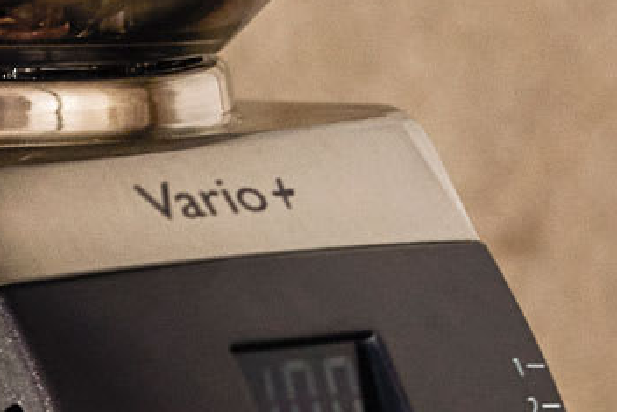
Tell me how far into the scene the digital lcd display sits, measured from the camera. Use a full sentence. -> Relative to the camera, the digital lcd display sits at a depth of 46.5 cm.
